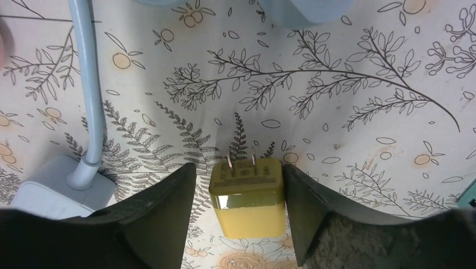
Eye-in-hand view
Nudge the pale blue power strip a little leftward in the picture: are the yellow plug and the pale blue power strip then closer together or further apart?
Closer together.
Looking at the front of a transparency of this image, is the yellow plug on the left or right of the pale blue power strip?
Left.
